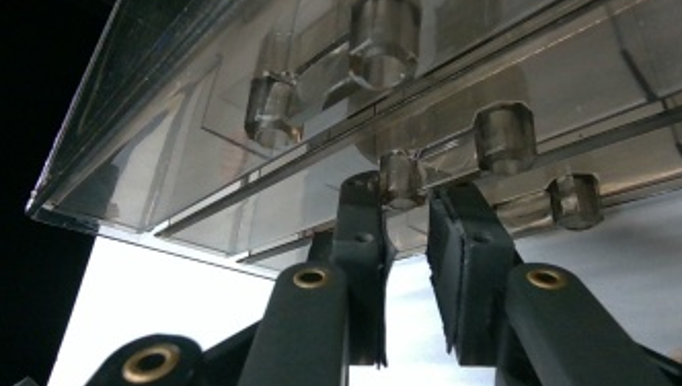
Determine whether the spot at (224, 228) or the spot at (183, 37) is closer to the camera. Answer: The spot at (183, 37)
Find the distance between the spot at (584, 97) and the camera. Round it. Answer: 6cm
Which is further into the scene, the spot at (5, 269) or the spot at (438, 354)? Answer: The spot at (5, 269)
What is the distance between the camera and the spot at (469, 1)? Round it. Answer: 6cm
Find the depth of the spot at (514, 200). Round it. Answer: 9cm
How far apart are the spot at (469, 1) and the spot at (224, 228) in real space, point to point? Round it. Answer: 10cm
